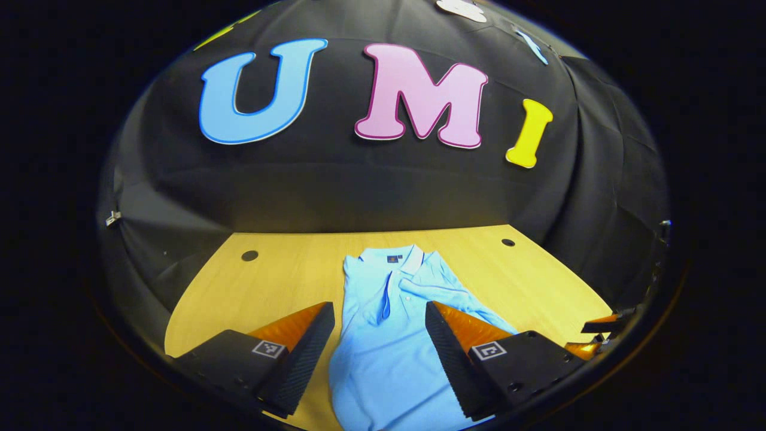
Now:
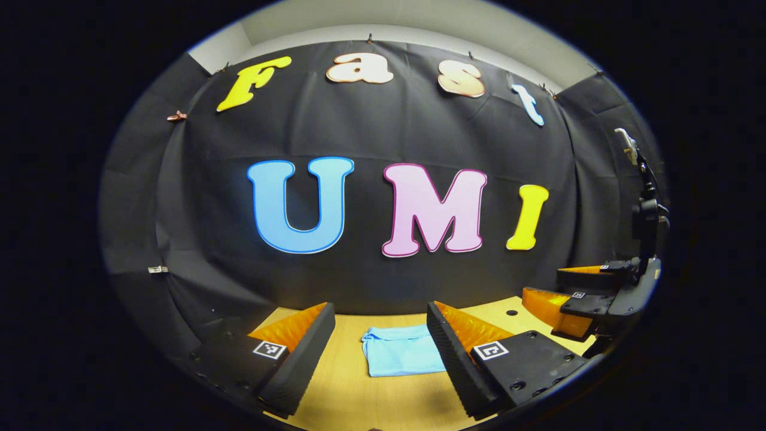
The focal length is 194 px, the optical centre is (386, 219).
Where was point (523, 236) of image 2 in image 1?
[524, 151]
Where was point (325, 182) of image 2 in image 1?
[289, 60]
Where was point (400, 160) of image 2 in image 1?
[386, 42]
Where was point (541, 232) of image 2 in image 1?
[543, 154]
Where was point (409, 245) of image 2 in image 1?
[391, 126]
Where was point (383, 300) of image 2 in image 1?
[355, 209]
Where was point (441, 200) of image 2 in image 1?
[435, 82]
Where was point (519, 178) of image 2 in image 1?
[523, 91]
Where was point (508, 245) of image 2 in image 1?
[508, 156]
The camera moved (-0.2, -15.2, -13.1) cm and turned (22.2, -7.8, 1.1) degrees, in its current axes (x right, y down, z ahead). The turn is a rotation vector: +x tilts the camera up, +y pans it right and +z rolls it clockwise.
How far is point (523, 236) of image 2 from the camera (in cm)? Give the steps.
Same point in image 1: (524, 151)
Lens distortion: too large to triangulate
Depth ~ 62.1 cm
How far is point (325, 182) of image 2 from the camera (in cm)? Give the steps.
Same point in image 1: (289, 60)
Lens distortion: too large to triangulate
Depth ~ 52.4 cm
